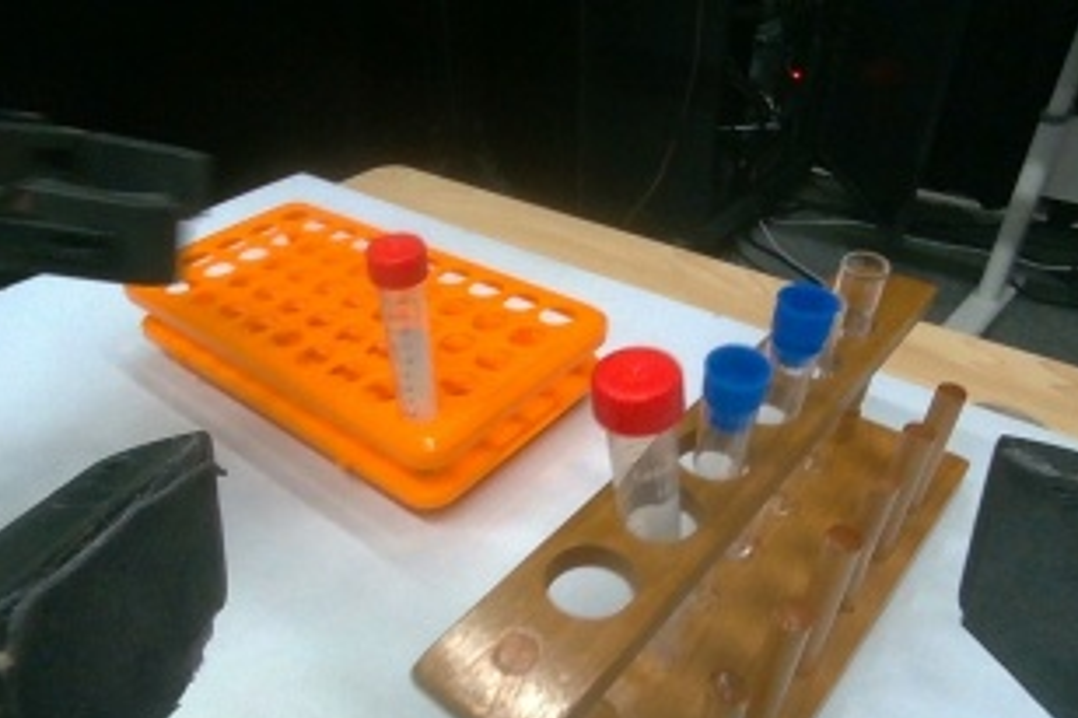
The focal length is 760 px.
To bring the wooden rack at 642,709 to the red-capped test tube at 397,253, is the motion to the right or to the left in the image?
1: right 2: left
2
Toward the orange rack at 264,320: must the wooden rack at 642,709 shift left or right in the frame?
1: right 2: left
2
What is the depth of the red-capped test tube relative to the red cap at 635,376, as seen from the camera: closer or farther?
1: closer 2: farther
2
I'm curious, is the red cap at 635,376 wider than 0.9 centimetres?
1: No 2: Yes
2
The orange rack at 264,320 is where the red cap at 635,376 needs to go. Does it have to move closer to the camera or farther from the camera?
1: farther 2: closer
1
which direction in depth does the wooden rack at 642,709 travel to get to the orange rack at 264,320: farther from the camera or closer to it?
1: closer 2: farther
2
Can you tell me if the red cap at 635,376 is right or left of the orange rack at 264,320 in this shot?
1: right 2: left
1
